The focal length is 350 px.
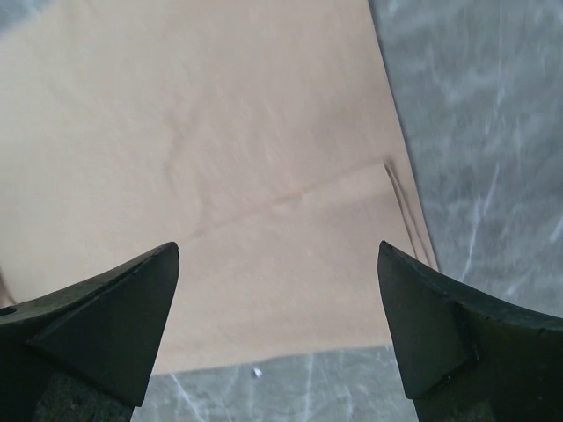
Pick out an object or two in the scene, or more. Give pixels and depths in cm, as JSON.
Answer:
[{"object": "tan t-shirt", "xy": [220, 176], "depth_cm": 27.0}]

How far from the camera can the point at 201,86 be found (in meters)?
0.259

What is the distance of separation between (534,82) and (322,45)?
0.129 metres

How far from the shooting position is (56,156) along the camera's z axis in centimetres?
31.4

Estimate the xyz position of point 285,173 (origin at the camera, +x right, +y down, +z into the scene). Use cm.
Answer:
(-0.2, -2.6, 25.4)

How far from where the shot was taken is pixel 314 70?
23.3 centimetres

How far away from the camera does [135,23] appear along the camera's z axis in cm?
26.4

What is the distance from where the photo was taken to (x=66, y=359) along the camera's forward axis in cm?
7.5

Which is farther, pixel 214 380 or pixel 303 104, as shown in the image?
pixel 214 380

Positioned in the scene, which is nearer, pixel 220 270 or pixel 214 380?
pixel 220 270

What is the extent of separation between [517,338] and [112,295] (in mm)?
94

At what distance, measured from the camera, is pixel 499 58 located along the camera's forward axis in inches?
7.92

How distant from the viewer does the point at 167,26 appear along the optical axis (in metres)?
0.257

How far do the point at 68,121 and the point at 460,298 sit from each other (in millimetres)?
336

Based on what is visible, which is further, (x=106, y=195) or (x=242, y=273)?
(x=106, y=195)

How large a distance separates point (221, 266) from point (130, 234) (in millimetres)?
91

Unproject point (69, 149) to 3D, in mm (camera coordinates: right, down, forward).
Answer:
(-196, -53, 308)

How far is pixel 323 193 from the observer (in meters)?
0.249
